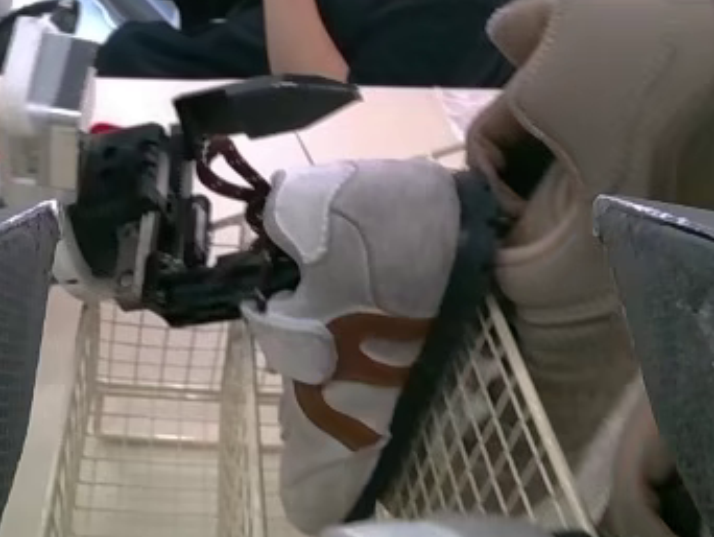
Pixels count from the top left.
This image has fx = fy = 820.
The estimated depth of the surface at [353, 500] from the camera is 12.2 inches.
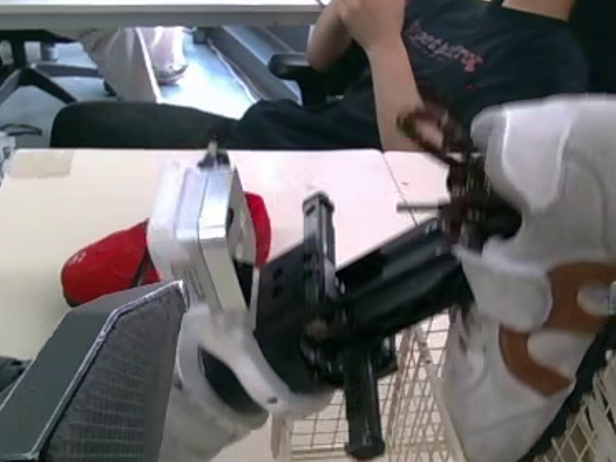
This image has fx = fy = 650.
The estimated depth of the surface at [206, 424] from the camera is 11.0 inches.
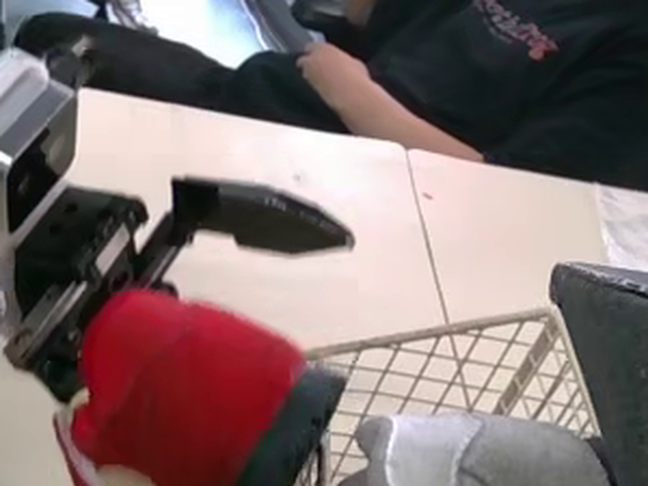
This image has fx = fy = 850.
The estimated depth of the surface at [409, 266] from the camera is 24.1 inches.
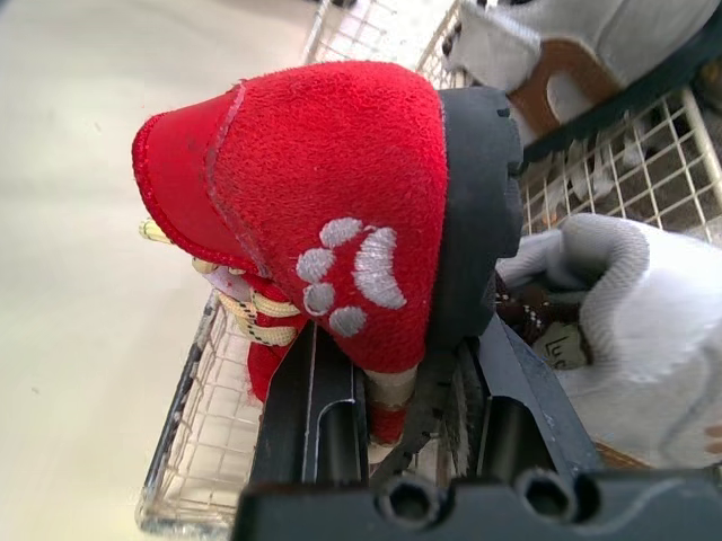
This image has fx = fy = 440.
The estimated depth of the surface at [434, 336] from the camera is 2.7 inches.
